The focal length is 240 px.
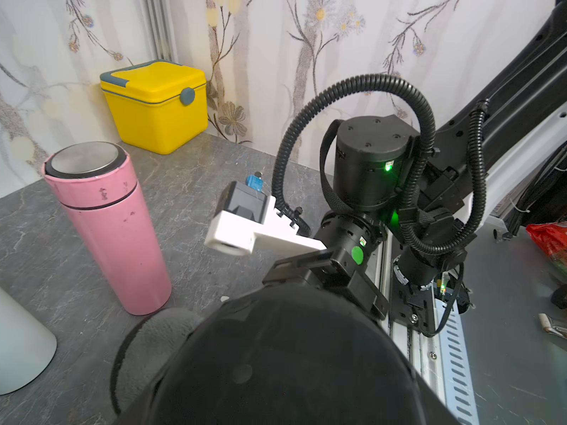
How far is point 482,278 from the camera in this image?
1.536 feet

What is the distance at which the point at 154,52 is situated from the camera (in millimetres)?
709

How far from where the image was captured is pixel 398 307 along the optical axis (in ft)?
1.293

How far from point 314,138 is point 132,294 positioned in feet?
1.888

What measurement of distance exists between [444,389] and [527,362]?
162mm

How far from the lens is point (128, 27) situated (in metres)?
0.624

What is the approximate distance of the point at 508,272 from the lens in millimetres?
485

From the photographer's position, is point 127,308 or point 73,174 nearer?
point 73,174

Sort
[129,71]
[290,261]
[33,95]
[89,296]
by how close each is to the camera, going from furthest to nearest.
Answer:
[129,71] > [33,95] > [89,296] > [290,261]

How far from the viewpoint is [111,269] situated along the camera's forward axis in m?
0.273

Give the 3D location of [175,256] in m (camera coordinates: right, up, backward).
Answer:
(-0.183, -0.071, -0.414)

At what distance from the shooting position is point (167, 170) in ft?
1.925

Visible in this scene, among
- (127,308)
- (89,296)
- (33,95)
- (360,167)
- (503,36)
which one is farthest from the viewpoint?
(33,95)

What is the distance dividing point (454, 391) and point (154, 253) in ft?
1.423

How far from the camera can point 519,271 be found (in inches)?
19.42

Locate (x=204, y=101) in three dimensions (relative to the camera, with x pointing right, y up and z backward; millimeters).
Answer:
(-231, 309, -706)

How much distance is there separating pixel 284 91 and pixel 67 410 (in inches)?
27.13

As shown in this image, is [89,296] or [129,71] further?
[129,71]

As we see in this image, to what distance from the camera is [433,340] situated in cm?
36.8

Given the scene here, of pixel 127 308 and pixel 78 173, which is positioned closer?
pixel 78 173

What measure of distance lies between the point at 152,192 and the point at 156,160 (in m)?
0.124

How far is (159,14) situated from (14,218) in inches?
22.72

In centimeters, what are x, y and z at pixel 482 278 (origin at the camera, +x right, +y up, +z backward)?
(40.1, -12.5, -46.8)
